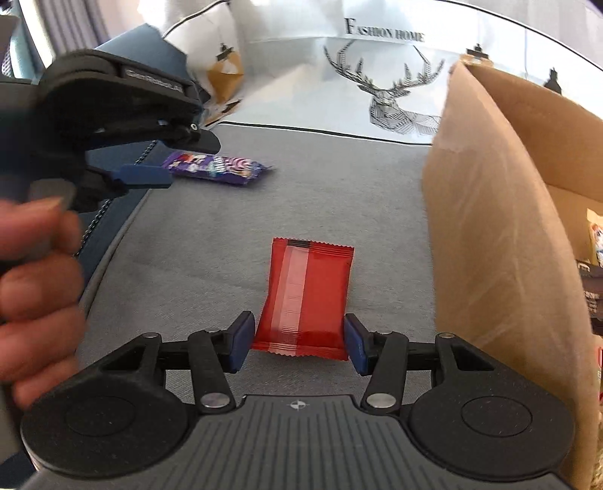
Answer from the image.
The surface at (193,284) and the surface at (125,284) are 7.0 cm apart.
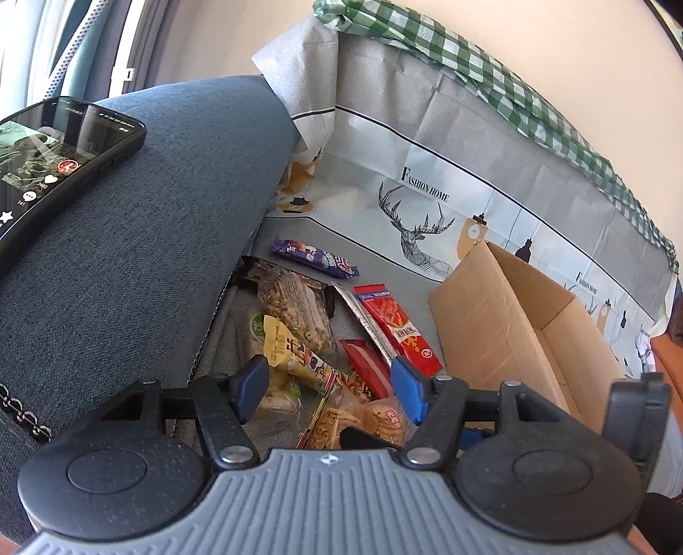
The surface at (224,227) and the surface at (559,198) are 80.2 cm apart.
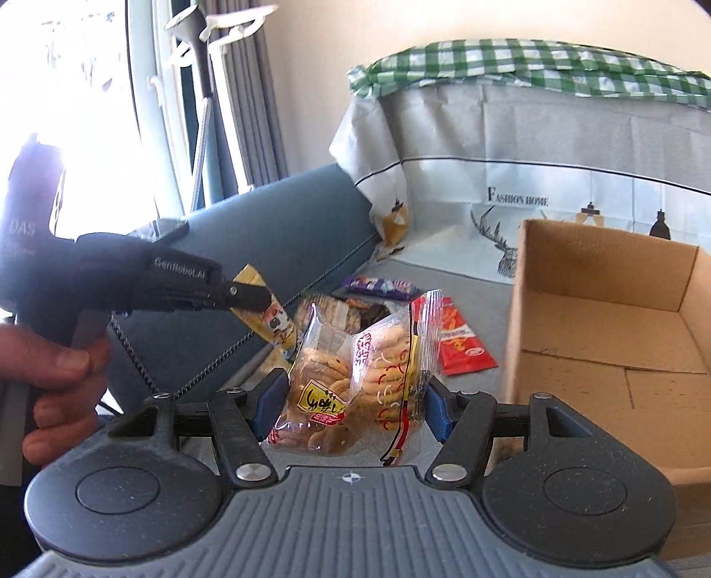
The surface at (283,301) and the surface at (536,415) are 38.9 cm apart.
